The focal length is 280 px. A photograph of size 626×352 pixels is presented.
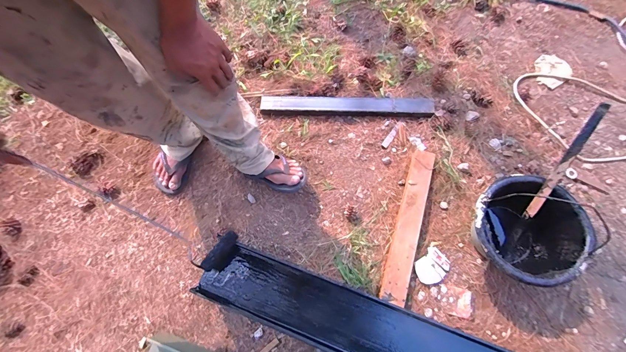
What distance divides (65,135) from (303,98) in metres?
0.827

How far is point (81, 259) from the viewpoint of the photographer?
860 millimetres

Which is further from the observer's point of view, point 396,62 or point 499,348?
point 396,62

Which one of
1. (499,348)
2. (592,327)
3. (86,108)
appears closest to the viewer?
(86,108)

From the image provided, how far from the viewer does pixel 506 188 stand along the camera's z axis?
2.458 feet

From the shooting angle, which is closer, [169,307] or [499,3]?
[169,307]

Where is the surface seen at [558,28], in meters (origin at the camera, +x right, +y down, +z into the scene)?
(0.930, -0.559, 1.074)

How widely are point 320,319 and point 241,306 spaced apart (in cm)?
19.6

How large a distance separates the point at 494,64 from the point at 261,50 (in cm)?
83.8

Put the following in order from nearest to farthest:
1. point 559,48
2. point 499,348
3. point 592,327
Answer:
point 499,348 < point 592,327 < point 559,48

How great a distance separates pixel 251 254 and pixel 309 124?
0.472 meters

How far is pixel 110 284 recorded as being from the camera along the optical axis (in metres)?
0.834

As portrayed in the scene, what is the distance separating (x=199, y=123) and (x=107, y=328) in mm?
639

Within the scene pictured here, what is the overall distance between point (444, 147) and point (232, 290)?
750mm

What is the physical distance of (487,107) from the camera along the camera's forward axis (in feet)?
3.055

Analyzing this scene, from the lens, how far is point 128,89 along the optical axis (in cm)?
59.6

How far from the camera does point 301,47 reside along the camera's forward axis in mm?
1060

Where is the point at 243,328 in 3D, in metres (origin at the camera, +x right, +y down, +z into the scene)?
(-0.192, 0.421, 0.782)

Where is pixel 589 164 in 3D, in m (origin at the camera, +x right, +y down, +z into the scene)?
(0.863, -0.036, 0.884)

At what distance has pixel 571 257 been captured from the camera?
2.187 ft

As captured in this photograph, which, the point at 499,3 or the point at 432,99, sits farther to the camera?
the point at 499,3

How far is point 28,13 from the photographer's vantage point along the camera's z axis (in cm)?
40.8

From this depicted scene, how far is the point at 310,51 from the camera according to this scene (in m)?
1.059
